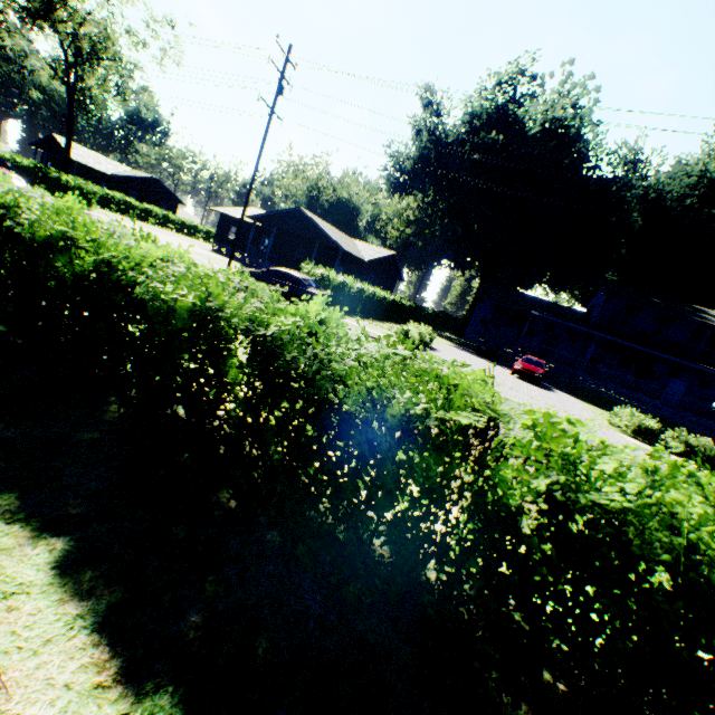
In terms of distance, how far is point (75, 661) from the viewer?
1751mm

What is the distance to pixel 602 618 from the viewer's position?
1760 millimetres

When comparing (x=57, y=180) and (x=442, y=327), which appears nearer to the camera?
(x=57, y=180)

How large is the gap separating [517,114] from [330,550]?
185 feet

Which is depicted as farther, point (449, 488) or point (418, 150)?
point (418, 150)

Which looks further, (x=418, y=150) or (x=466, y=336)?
(x=418, y=150)

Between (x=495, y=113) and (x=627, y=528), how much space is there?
179ft

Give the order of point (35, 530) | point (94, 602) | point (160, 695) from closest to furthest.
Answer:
point (160, 695) → point (94, 602) → point (35, 530)

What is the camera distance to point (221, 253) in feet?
140

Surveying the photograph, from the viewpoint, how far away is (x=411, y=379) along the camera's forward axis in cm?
230

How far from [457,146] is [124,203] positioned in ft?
142

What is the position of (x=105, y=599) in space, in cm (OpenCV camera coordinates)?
(-146, 140, 207)

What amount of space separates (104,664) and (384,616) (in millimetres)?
1725

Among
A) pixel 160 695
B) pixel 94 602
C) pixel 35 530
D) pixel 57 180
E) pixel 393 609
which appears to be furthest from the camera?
pixel 57 180

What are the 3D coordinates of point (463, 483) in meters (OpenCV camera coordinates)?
(0.76, 0.90, 2.57)

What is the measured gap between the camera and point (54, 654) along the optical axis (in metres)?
1.75

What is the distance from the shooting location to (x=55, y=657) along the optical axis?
174 centimetres

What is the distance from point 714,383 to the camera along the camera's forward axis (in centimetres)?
2881

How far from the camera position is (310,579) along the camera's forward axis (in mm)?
2699

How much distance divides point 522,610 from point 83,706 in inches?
86.0

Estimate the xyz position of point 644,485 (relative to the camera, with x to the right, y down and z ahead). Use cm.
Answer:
(152, 68, 190)

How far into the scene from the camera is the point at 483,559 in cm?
217

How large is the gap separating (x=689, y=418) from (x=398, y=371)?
33.4 meters
